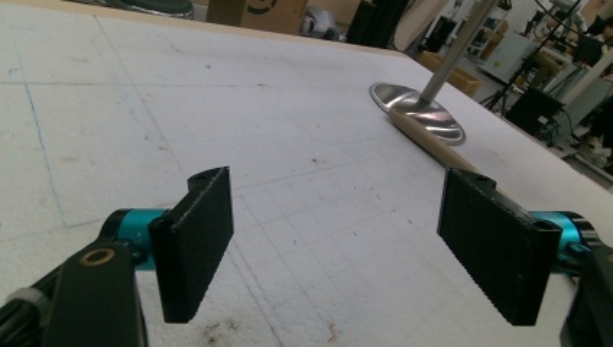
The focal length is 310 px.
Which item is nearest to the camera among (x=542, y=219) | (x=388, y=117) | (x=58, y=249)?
(x=542, y=219)

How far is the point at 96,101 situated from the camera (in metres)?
0.222

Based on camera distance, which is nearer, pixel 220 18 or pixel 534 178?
pixel 534 178

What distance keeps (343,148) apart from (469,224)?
0.722 ft

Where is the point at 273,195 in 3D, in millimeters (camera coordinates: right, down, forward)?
(-23, 15, 217)

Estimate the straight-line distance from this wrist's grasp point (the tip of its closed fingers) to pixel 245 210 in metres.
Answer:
0.098

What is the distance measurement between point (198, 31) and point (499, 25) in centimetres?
396.4

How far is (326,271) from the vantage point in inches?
7.27

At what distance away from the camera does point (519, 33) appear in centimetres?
320.6

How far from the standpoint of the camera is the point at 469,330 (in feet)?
0.622

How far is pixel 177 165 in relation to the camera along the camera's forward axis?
20.5cm

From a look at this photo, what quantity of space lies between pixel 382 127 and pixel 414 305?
0.758 feet

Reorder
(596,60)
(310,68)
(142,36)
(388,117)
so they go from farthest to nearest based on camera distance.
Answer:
(596,60) > (310,68) > (388,117) > (142,36)

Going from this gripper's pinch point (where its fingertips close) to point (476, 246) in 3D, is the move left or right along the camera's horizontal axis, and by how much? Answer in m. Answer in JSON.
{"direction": "right", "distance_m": 0.037}

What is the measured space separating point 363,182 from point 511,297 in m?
0.200

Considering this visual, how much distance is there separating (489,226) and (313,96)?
31.2cm

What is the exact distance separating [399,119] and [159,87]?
0.856 ft

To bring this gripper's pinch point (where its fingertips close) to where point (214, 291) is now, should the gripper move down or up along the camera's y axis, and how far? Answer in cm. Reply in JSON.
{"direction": "down", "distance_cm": 4.9}

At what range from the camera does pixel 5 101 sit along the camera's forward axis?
192 millimetres

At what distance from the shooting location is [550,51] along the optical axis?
9.516 feet

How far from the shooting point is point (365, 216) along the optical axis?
23.7 centimetres

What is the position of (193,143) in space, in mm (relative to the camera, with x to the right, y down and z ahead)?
(-82, -22, 227)

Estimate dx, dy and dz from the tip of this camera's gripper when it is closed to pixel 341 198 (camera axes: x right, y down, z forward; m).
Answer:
(0.017, 0.012, 0.129)

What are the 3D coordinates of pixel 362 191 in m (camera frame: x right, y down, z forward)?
(0.046, 0.015, 0.260)

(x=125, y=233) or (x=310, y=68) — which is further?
(x=310, y=68)

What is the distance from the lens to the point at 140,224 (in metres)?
0.076

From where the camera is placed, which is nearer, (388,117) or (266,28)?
(388,117)
